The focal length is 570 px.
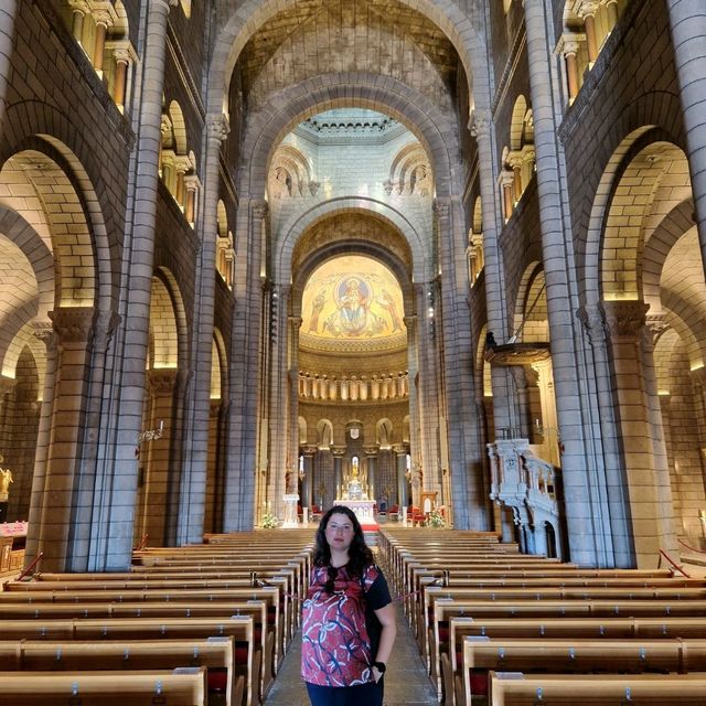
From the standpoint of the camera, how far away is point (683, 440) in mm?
19391

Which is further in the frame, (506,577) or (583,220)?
(583,220)

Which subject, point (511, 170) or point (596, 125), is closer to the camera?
point (596, 125)

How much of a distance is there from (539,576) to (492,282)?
34.7 ft

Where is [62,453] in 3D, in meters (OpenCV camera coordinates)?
(-4.90, 1.70, 9.66)

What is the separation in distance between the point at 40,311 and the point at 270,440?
19847 millimetres

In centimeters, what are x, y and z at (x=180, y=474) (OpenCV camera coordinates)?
(-445, 314, 1477)

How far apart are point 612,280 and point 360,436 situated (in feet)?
122

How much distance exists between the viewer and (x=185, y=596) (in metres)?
5.88

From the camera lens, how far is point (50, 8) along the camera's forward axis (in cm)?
827

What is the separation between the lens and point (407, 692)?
5820 millimetres

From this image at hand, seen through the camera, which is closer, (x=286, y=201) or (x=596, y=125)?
(x=596, y=125)

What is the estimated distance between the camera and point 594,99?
10031mm

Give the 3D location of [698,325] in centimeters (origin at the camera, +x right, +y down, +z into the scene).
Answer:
(994, -78, 1647)

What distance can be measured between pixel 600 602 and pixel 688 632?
0.78m

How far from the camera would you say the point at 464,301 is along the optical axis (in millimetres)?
21250

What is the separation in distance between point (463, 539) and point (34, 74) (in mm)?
12305

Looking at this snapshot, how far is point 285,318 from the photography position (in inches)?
1280

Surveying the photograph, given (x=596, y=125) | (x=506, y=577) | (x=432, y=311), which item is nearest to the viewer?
(x=506, y=577)

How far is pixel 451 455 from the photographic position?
20.7 meters

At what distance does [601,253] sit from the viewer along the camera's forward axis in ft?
33.6

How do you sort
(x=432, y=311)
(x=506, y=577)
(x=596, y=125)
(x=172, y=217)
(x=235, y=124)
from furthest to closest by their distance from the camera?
(x=432, y=311) → (x=235, y=124) → (x=172, y=217) → (x=596, y=125) → (x=506, y=577)

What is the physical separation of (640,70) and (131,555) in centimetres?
1132
